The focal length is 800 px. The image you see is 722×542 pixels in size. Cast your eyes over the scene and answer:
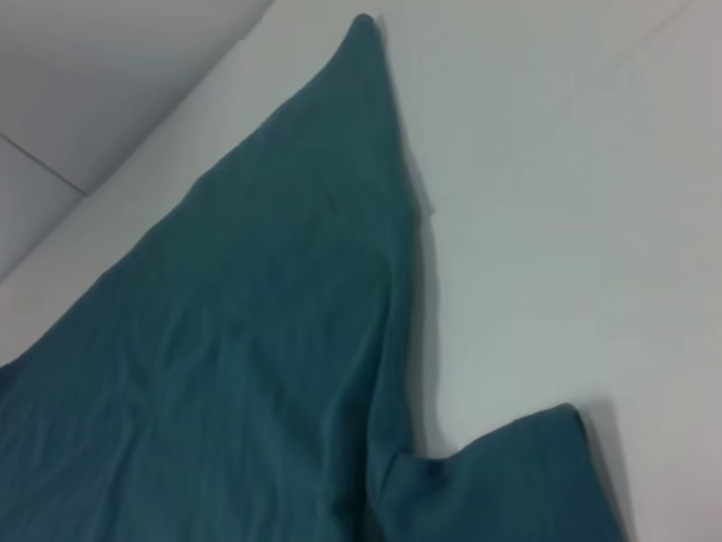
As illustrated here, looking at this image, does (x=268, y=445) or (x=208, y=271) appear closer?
(x=268, y=445)

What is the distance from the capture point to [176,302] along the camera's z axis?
1.944 ft

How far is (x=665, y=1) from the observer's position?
36.7 centimetres

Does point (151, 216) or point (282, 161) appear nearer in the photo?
point (282, 161)

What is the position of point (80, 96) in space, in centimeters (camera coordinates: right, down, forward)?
(-33.1, -20.6, 95.3)

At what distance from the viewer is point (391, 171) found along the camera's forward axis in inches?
18.14

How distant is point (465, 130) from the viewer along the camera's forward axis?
43.1 cm

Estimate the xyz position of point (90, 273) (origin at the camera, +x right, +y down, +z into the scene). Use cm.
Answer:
(-27.5, 0.3, 82.0)

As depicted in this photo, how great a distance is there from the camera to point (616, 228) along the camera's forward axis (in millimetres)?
306

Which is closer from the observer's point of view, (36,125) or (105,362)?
(105,362)

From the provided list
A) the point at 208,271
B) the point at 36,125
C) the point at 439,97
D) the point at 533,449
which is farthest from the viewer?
the point at 36,125

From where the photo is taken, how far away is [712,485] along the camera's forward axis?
0.732ft

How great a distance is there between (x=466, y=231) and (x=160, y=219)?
0.440m

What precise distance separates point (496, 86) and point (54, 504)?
0.394m

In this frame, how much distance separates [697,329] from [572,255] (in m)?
0.068

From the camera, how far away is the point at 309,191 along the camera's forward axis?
530 millimetres

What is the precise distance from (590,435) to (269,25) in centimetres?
69.9

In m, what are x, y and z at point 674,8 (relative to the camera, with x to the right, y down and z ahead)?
(0.138, -0.116, 0.359)

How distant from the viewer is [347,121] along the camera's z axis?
0.547 metres

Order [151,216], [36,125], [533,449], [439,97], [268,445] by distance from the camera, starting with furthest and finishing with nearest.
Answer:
[36,125] → [151,216] → [439,97] → [268,445] → [533,449]

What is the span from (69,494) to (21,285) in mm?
561

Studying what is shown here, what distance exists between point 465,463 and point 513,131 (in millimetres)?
179

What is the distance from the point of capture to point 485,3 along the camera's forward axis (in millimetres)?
505
